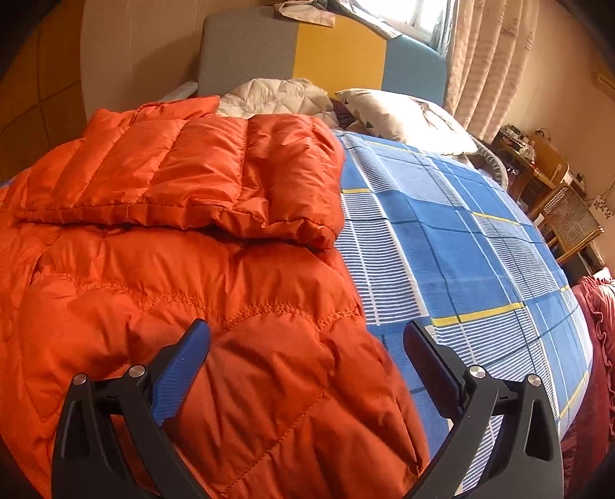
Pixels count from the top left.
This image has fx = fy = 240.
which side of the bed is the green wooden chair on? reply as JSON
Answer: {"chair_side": "right", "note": "the chair is brown, not green"}
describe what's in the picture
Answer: A gripper is over a bed with a puffy orange garment lying on a blue plaid sheet, with a pillow, a window and a curtain at the far end and a chair off to the right.
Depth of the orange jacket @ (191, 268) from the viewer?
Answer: 11.8 centimeters.
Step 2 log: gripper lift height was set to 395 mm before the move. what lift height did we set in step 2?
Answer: 395 mm
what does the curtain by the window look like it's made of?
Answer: It looks like fabric.
